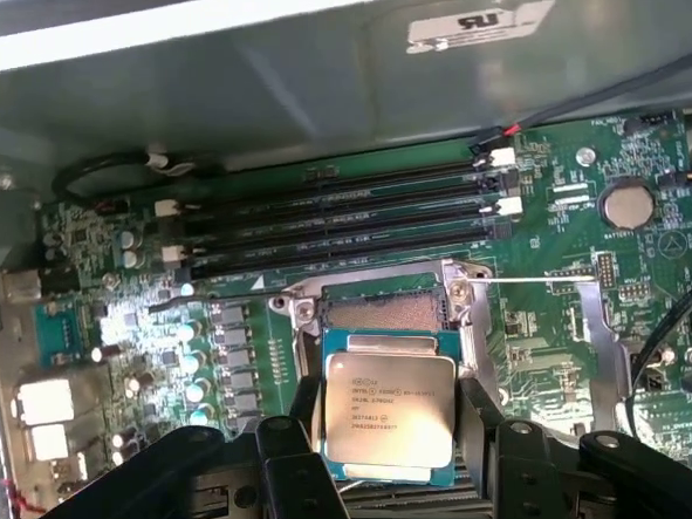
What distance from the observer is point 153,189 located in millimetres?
227

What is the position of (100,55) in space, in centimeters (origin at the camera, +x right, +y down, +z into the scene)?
(-3.6, -3.0, 6.8)

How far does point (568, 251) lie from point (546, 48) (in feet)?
0.367

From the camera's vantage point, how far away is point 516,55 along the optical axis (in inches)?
4.85

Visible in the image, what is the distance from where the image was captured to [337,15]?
9.0 cm

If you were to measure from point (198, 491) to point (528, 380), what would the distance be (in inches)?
6.49

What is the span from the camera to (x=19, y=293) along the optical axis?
0.683 feet

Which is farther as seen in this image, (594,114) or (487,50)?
(594,114)

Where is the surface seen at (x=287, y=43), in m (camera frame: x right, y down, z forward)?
(-0.013, -0.047, 0.101)

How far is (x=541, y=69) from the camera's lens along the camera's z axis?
0.449 feet

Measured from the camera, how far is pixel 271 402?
0.732 feet

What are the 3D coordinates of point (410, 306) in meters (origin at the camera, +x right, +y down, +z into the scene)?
(0.029, 0.021, 0.209)

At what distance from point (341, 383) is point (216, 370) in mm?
108

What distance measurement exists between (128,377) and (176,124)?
0.140 meters

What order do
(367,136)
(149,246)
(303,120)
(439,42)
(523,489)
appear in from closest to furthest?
(523,489) < (439,42) < (303,120) < (367,136) < (149,246)

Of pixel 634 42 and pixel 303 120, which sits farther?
pixel 303 120

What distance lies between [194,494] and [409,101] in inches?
5.05

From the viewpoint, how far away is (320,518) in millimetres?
71

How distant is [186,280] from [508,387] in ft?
0.510

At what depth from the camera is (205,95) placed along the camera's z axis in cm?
12.8

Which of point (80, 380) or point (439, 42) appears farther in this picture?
point (80, 380)

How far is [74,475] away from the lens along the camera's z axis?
21.9 cm

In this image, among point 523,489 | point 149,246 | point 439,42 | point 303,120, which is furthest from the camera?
point 149,246
